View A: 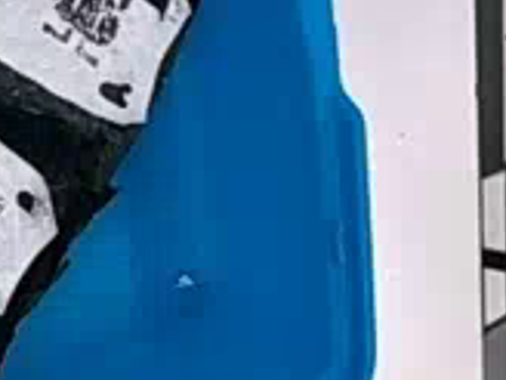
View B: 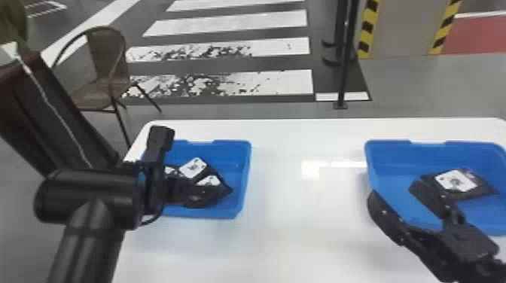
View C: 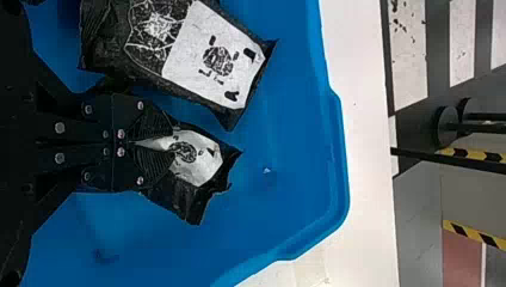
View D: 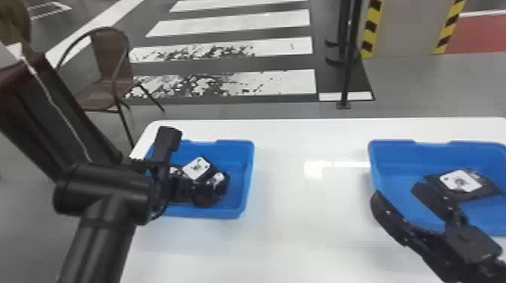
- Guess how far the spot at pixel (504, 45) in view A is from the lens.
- roughly 174.5 cm
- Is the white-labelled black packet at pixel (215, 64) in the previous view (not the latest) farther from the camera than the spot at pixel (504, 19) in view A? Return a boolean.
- false
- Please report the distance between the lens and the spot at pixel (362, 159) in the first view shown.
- roughly 25.0 cm
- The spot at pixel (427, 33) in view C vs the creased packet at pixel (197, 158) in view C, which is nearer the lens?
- the creased packet at pixel (197, 158) in view C
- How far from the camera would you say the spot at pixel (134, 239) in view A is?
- roughly 27.6 cm
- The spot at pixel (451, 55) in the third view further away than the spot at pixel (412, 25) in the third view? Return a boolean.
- true
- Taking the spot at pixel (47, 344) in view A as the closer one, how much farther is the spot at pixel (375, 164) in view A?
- roughly 11.1 cm
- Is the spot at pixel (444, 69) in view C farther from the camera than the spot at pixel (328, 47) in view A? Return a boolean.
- true
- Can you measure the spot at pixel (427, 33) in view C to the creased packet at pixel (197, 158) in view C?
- roughly 212.3 cm
